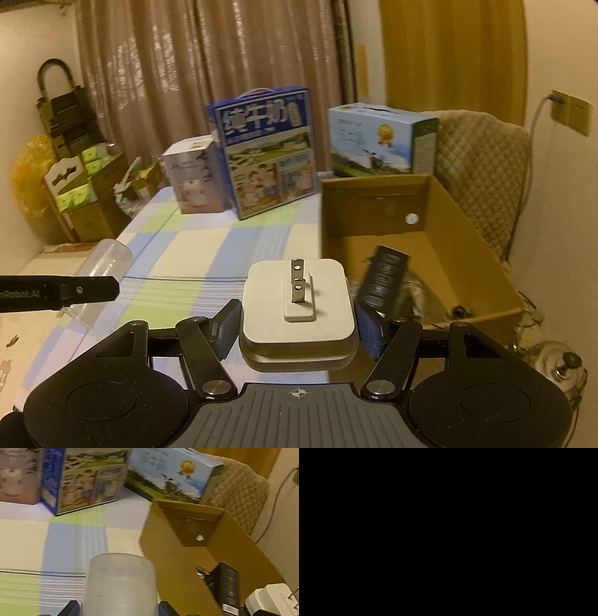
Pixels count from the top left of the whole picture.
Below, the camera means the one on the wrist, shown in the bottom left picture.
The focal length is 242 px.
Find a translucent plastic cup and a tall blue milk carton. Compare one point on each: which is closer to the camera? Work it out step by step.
Translucent plastic cup: pixel (118, 611), depth ≈ 12.6 cm
Tall blue milk carton: pixel (91, 459), depth ≈ 56.7 cm
Comparison: 12.6 < 56.7
Closer to the camera: translucent plastic cup
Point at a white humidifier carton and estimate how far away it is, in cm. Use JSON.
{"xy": [16, 467], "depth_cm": 54.5}
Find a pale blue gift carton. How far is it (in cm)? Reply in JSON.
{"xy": [171, 467], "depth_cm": 69.9}
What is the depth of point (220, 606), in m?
0.341
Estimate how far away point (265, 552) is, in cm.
97.2
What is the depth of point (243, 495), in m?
0.923
